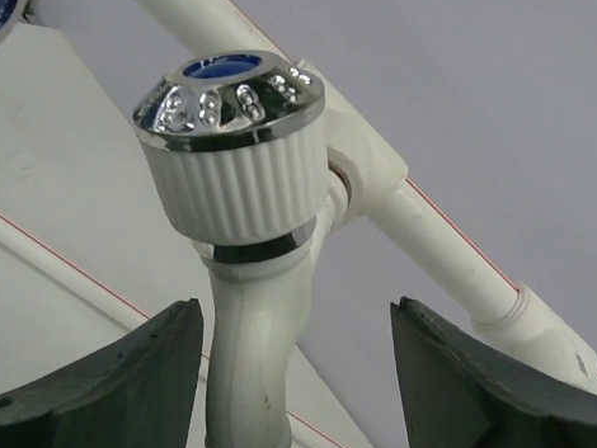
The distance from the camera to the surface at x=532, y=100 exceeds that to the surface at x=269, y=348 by 45 cm.
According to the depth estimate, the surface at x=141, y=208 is 69 cm from the camera.
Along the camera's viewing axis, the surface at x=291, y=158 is 9 cm out.
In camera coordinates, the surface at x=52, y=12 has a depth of 82 cm.
